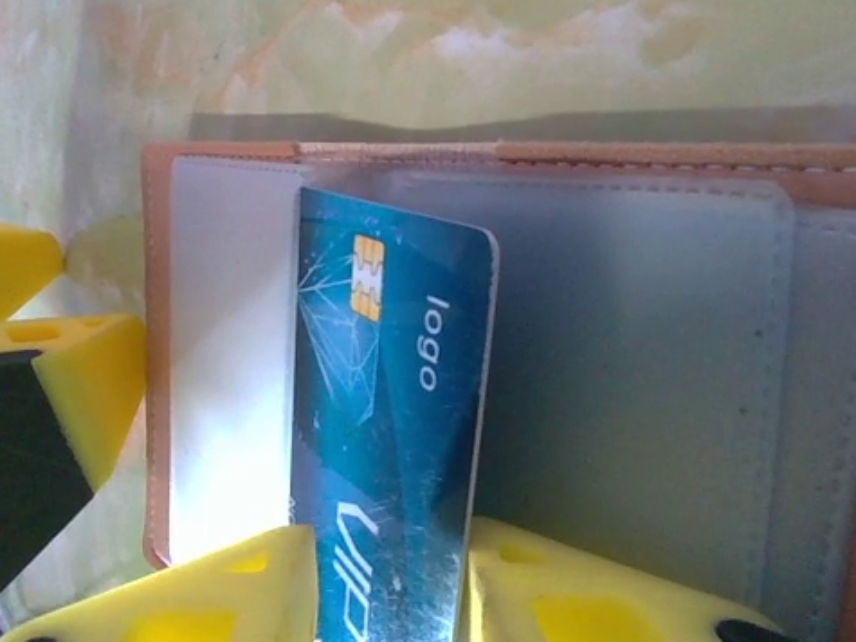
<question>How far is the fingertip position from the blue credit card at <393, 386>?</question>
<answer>approx 2.3 cm</answer>
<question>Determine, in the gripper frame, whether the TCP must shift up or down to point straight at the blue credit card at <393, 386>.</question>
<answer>up</answer>
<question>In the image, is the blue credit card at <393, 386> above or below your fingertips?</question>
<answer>above</answer>
